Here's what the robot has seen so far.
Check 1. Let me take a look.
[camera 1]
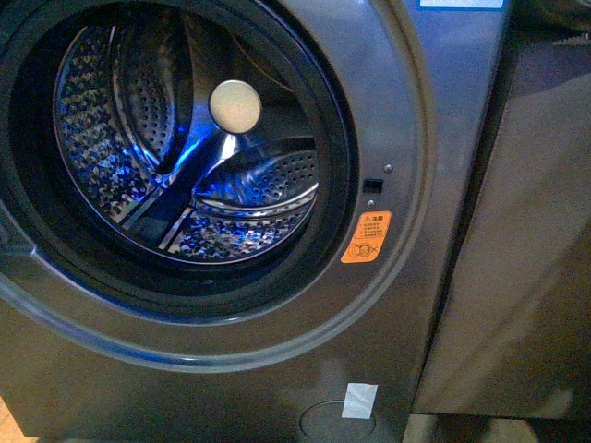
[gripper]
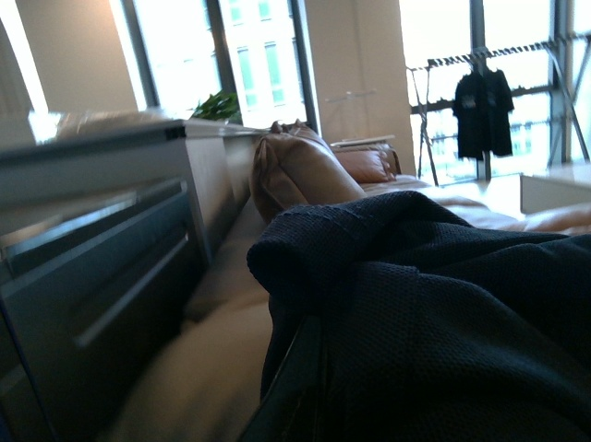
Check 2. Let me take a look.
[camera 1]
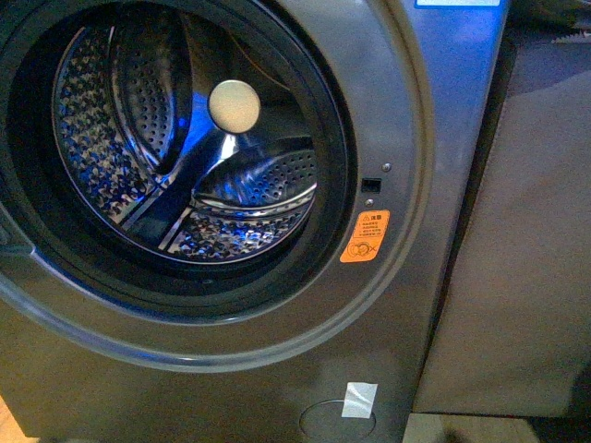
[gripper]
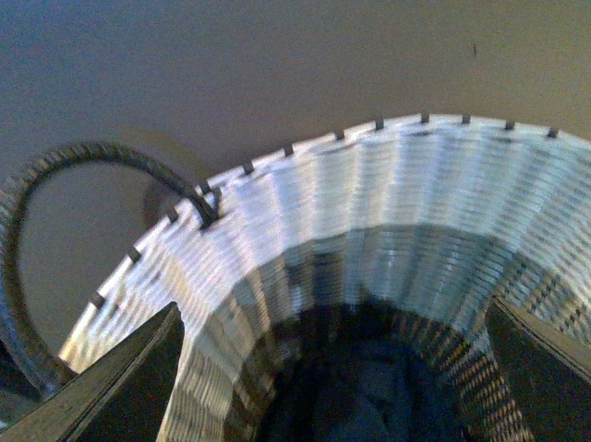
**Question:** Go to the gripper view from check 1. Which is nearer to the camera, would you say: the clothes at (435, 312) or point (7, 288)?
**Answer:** clothes at (435, 312)

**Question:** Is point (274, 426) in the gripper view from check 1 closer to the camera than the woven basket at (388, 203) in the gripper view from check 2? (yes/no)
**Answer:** Yes.

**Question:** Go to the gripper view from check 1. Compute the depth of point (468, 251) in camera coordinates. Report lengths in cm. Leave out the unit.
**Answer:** 9.6

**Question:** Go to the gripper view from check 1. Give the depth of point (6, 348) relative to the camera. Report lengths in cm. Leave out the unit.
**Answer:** 24.0

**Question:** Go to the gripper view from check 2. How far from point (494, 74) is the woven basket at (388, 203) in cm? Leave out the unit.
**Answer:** 13.5

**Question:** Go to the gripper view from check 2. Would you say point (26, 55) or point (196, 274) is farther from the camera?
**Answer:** point (196, 274)

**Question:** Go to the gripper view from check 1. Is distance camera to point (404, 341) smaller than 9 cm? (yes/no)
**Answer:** Yes.

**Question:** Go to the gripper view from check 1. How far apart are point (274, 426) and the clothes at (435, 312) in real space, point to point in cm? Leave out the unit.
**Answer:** 3.6

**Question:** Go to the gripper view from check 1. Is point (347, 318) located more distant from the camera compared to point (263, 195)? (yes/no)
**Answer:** No.

